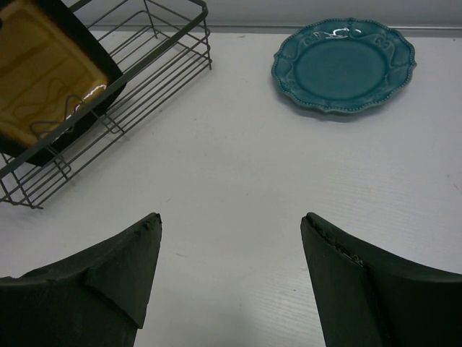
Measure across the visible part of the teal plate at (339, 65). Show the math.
Real size ≈ 19.9 cm
Edges: (273, 65), (416, 65)
Apparent size = 416 - 273 = 143 px
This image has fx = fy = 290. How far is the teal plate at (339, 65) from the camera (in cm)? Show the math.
Distance from the camera = focal length * real size / apparent size = 290 * 19.9 / 143 = 40.4 cm
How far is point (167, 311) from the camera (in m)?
0.32
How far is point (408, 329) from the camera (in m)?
0.06
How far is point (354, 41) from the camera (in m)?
0.45
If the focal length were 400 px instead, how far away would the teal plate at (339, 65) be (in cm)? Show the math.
Distance from the camera = focal length * real size / apparent size = 400 * 19.9 / 143 = 55.7 cm
